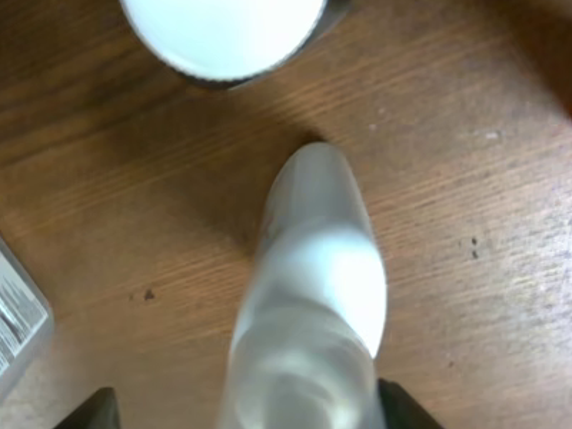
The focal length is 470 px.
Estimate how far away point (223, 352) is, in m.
0.226
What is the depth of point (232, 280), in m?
0.209
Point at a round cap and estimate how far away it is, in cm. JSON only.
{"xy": [223, 32], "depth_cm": 6.5}
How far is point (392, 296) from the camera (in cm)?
20.2
